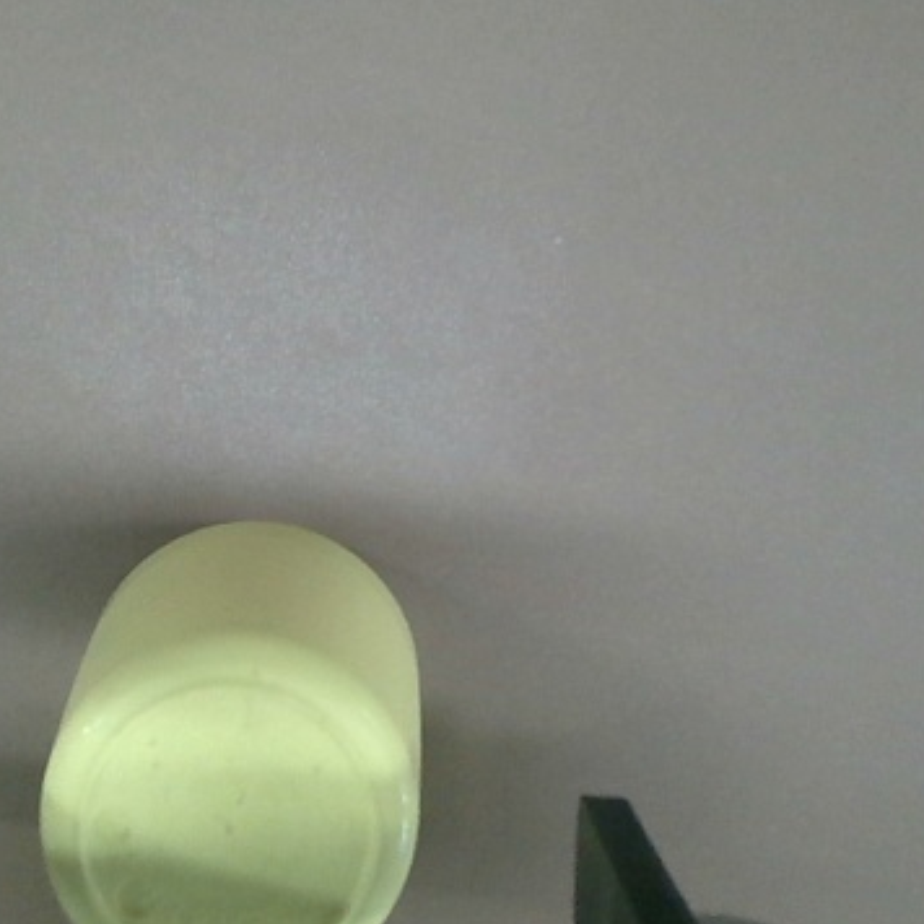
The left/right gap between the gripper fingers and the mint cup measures 0.7 cm left.
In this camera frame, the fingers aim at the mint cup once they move up.
